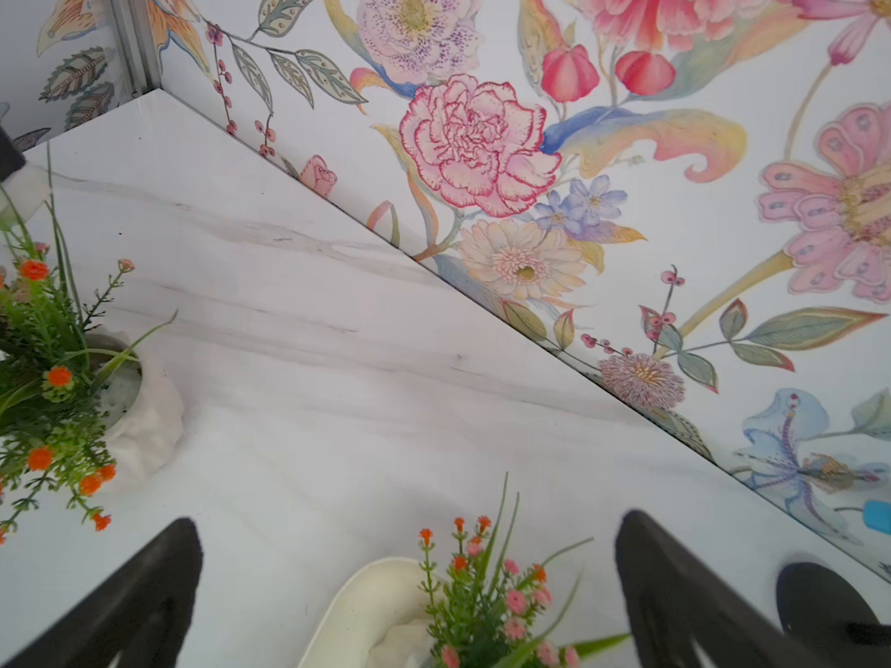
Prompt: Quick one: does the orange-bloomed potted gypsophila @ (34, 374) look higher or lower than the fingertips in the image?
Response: higher

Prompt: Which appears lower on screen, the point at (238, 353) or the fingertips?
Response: the fingertips

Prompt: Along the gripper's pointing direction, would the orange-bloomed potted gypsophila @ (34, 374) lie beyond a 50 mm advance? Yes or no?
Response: yes

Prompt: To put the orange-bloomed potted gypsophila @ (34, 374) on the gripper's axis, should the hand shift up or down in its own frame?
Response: down

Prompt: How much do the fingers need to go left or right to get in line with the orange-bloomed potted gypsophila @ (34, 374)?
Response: 187 mm to the left

